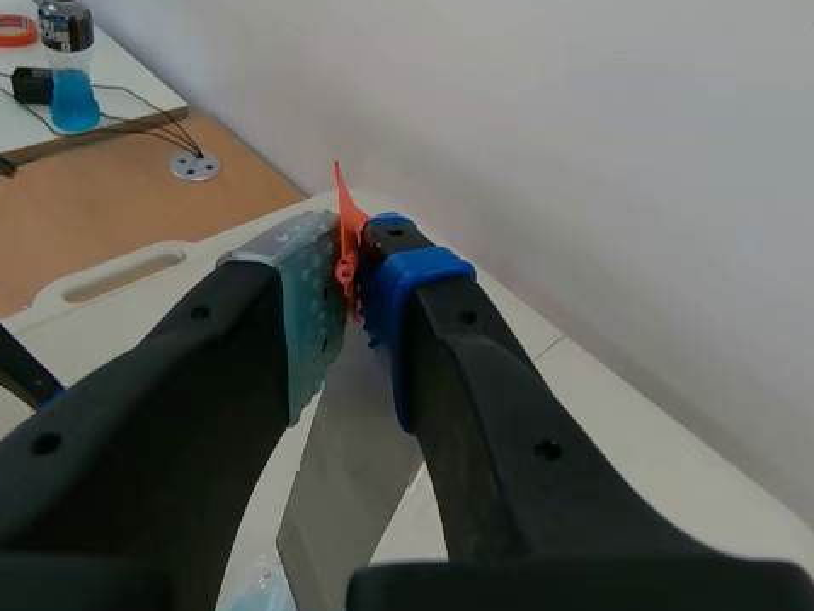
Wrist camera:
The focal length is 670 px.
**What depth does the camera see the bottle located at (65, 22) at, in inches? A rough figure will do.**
35 inches

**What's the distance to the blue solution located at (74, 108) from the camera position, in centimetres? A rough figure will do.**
99 centimetres

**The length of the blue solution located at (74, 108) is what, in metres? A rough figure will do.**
0.09 metres

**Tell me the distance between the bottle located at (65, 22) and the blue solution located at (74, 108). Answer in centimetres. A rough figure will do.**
14 centimetres

